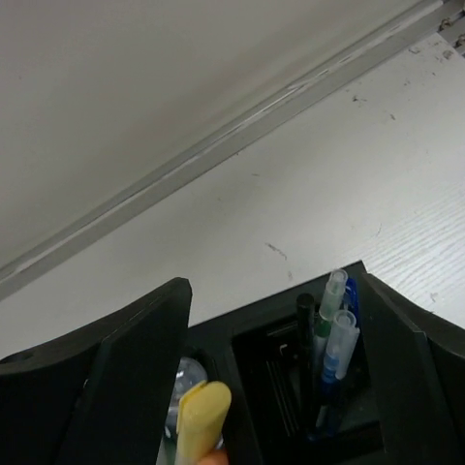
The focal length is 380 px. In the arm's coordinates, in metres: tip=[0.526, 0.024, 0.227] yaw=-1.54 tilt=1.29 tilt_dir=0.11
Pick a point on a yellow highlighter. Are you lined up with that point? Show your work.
Yellow highlighter: pixel (203, 406)
Where the gripper would land, going straight down: (307, 313)
Gap right in the picture ≈ -0.039 m
Gap up in the picture ≈ -0.044 m
Picture right, in the arm's axes = (cos(yaw), sin(yaw)) = (cos(-1.54), sin(-1.54)) = (0.031, -1.000)
Picture up, in the arm's axes = (-sin(yaw), cos(yaw)) = (1.000, 0.031)
Move = gap right · picture right + gap up · picture up = -0.039 · (0.031, -1.000) + (-0.044) · (1.000, 0.031) = (-0.045, 0.038) m
New position = tip + move = (0.526, 0.024) + (-0.045, 0.038) = (0.481, 0.062) m
Length of the move = √((-0.045)² + 0.038²) = 0.059 m
Lined up (within 0.02 m)? 0.059 ≥ 0.02, so no
